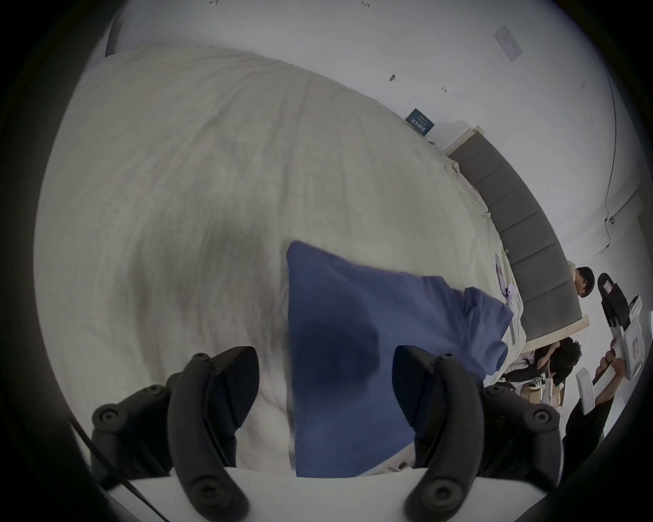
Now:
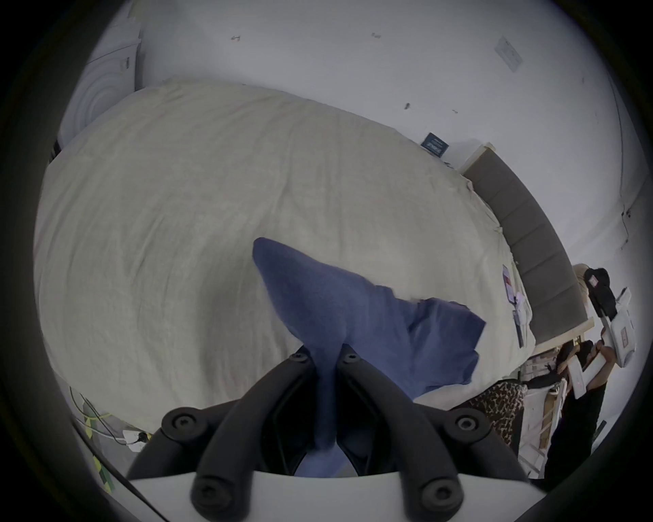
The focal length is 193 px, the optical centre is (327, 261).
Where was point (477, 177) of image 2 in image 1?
[463, 159]
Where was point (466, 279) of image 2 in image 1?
[462, 264]
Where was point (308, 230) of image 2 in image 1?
[232, 172]
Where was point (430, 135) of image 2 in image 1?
[415, 111]
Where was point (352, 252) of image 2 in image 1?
[303, 207]
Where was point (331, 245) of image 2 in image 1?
[265, 194]
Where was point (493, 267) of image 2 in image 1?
[486, 253]
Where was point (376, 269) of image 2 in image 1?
[344, 237]
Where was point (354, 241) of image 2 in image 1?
[309, 193]
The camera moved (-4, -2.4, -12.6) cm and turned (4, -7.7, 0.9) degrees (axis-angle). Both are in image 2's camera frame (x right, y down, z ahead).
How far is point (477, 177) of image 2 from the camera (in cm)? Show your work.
Same point in image 1: (463, 159)
Lens distortion: too large to triangulate
Estimated depth ~ 88.1 cm
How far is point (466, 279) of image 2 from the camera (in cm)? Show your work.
Same point in image 1: (462, 264)
Lens distortion: too large to triangulate
Estimated depth ~ 42.8 cm
